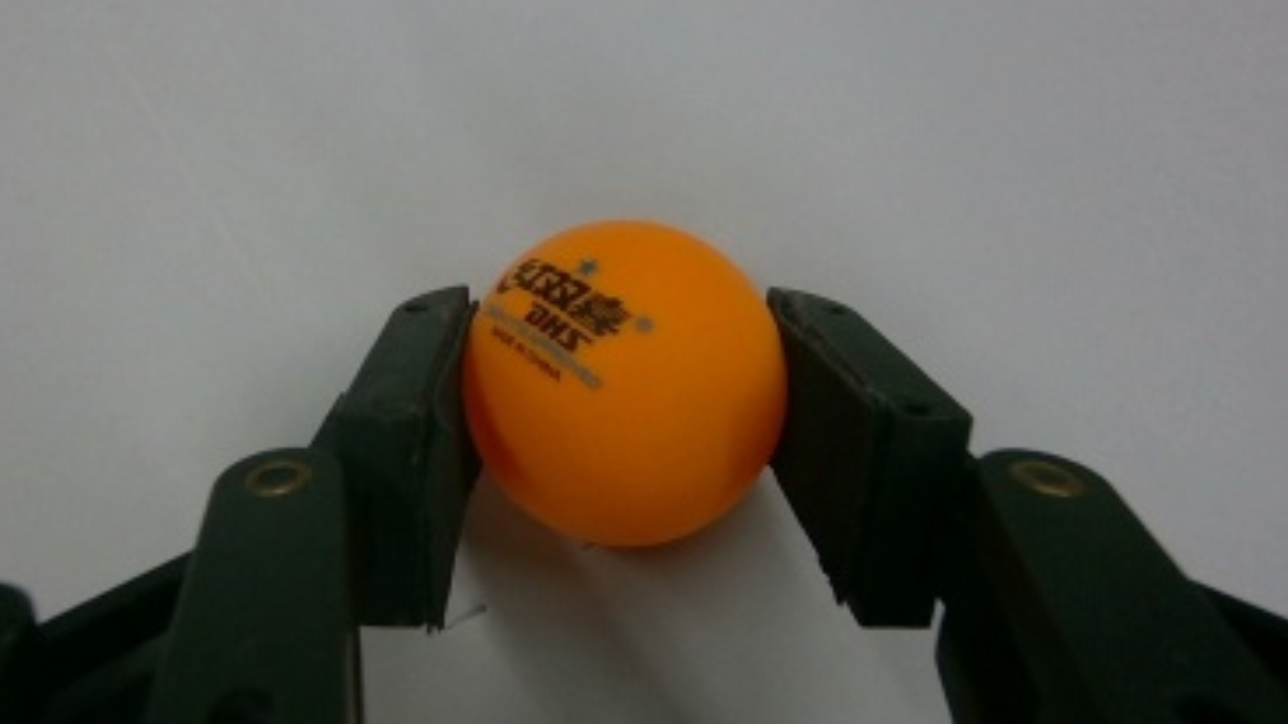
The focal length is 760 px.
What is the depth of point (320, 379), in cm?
11.2
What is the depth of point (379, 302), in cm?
11.7
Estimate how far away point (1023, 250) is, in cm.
13.2
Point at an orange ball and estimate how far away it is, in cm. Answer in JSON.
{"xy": [624, 382], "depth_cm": 6.3}
